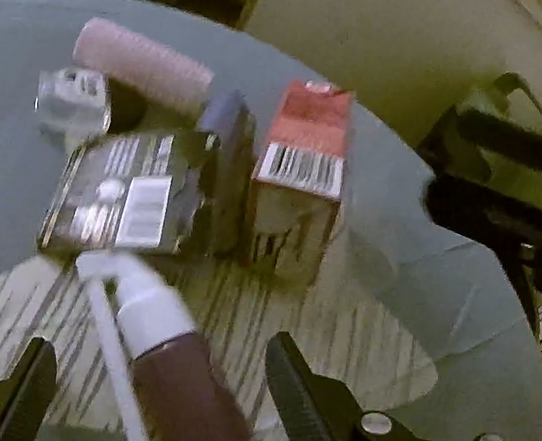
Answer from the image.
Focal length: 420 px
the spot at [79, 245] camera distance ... 134 mm.
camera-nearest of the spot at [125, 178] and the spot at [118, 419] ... The spot at [118, 419].
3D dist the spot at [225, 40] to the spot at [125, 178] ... 178 mm.
